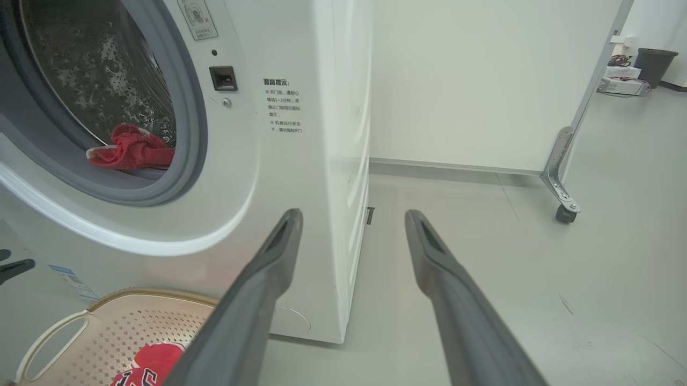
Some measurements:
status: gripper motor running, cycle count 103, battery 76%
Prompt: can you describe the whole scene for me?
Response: a white front-loading washing machine stands on the left with its round opening showing and something red inside, and a light-coloured basket with another red item sits below it. a plain white panel on a wheeled stand is behind, on a smooth grey floor, with a dark bin off in the far right corner. two grey gripper fingers reach in from the bottom.

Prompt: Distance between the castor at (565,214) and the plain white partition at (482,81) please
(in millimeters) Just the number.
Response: 437

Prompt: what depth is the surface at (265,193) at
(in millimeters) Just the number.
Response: 273

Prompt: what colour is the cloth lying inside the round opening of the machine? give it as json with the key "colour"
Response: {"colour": "red"}

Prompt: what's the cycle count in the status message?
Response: 103 cycles

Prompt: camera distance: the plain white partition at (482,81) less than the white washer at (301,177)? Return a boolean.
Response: False

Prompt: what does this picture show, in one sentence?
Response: it shows a gripper's view of a white washing machine with red cloth inside, next to a laundry basket on a grey floor.

